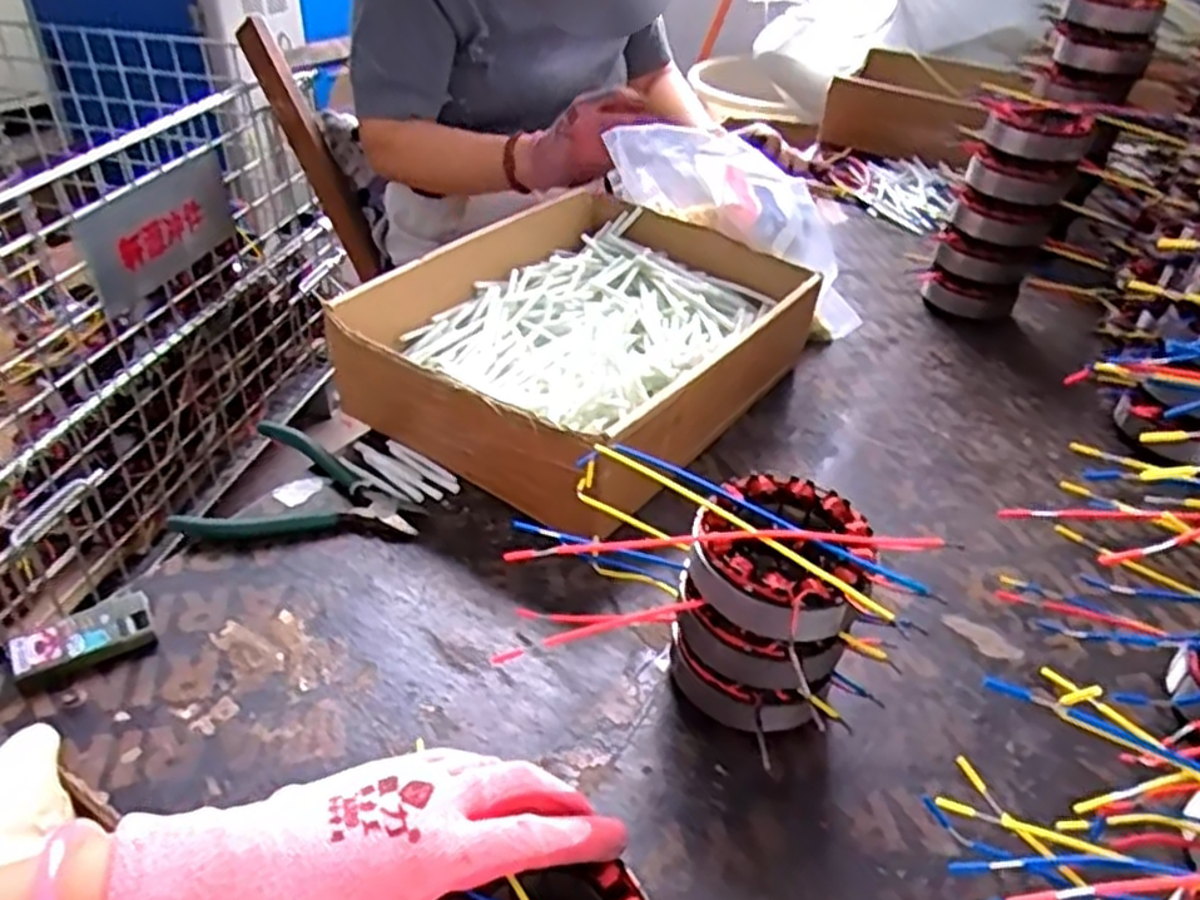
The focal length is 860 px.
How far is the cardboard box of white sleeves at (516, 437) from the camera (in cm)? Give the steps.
Edges: (357, 287), (722, 435)
Actual span ≈ 30.7 cm
Span in the image = √((722 - 357)² + (435 - 287)²) = 394 px
Depth = focal length × actual span / span in the image = 860 × 30.7 / 394 = 67.0 cm
